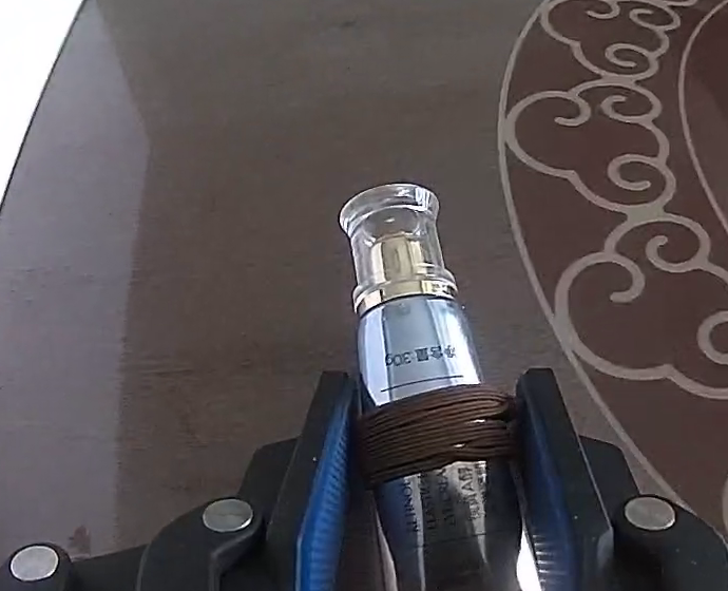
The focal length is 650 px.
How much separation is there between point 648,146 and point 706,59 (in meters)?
0.053

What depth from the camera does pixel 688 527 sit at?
6.9 centimetres

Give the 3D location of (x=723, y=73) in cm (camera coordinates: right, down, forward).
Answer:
(11.7, -7.1, 18.0)

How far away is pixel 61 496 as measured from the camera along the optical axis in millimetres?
132

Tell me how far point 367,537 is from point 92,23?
222 mm

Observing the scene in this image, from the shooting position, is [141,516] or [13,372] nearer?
[141,516]

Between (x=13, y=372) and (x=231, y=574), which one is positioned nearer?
(x=231, y=574)

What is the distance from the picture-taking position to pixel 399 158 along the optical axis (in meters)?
0.172

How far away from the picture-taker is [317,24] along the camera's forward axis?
21.0cm

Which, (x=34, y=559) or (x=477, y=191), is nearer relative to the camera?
(x=34, y=559)

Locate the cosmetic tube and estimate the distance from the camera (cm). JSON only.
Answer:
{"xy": [444, 510], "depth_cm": 9.5}

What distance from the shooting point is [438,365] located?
0.105 metres

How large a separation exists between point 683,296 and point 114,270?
143 millimetres

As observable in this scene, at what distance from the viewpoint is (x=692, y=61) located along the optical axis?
0.184 metres

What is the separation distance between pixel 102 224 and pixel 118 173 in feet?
0.062

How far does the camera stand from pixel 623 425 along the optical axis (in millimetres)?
126

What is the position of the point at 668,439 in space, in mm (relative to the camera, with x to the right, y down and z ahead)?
(63, 32, 123)

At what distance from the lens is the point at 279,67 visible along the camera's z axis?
0.200 metres
